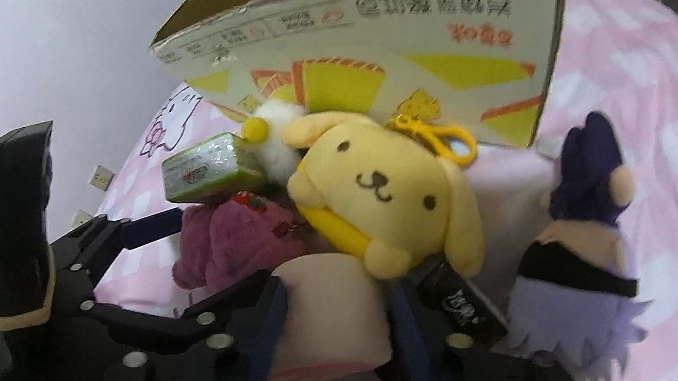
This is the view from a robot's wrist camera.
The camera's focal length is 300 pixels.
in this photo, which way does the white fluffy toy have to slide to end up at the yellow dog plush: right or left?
right

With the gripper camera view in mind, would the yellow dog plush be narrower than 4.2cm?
no

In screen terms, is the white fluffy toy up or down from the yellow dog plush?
up

